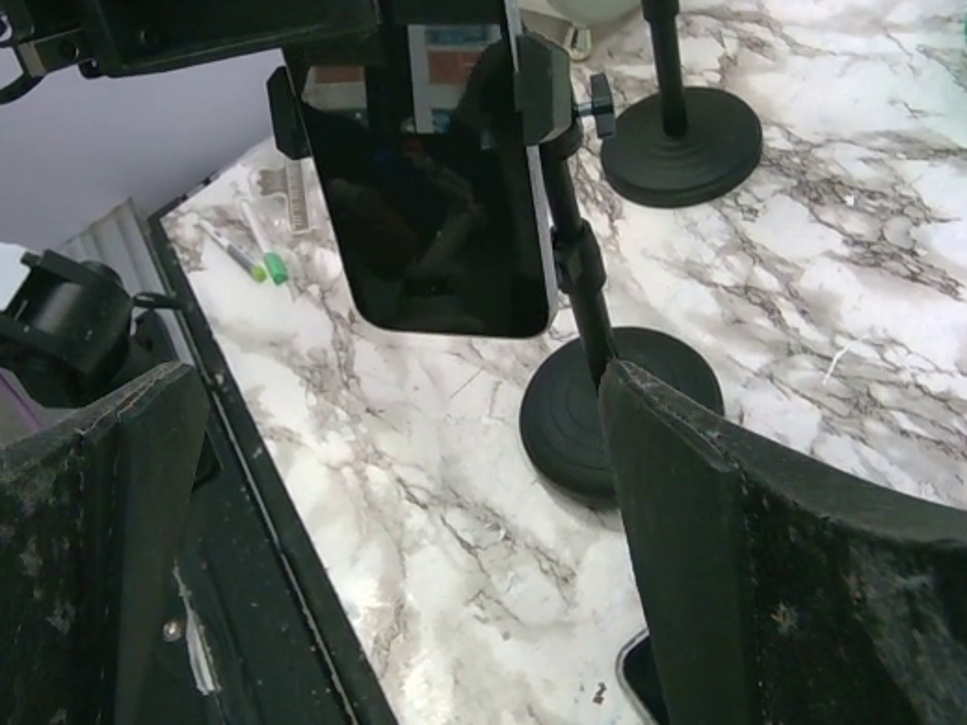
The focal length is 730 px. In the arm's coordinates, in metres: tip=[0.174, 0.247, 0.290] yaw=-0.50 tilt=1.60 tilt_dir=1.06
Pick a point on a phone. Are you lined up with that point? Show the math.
Phone: at (410, 112)
Where the gripper would land if lowered vertically: (618, 693)
Offset right in the image ≈ 0.006 m (as if seen from straight overhead; perspective puts the point's pixel left of the landing spot)
Offset up in the image ≈ 0.079 m
Image right, in the arm's axes = (cos(yaw), sin(yaw)) = (cos(-0.50), sin(-0.50)) = (0.878, -0.479)
Image up, in the arm's axes = (-sin(yaw), cos(yaw)) = (0.479, 0.878)
Move = offset right × image right + offset up × image up = 0.006 × (0.878, -0.479) + 0.079 × (0.479, 0.878) = (0.043, 0.066) m
Target = tip + move = (0.174, 0.247) + (0.043, 0.066) = (0.217, 0.313) m
Length of the move = √(0.043² + 0.066²) = 0.079 m
Lined up (within 0.02 m)? 0.079 ≥ 0.02, so no
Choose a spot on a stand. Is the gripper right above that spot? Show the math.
Stand: at (687, 144)
Where the gripper would land if lowered vertically: (618, 693)
Offset right in the image ≈ 0.113 m
Offset up in the image ≈ 0.327 m
Image right, in the arm's axes = (cos(yaw), sin(yaw)) = (cos(-0.50), sin(-0.50)) = (0.878, -0.479)
Image up, in the arm's axes = (-sin(yaw), cos(yaw)) = (0.479, 0.878)
Move = offset right × image right + offset up × image up = 0.113 × (0.878, -0.479) + 0.327 × (0.479, 0.878) = (0.256, 0.233) m
Target = tip + move = (0.174, 0.247) + (0.256, 0.233) = (0.430, 0.480) m
Length of the move = √(0.256² + 0.233²) = 0.346 m
Lined up (within 0.02 m)? 0.346 ≥ 0.02, so no
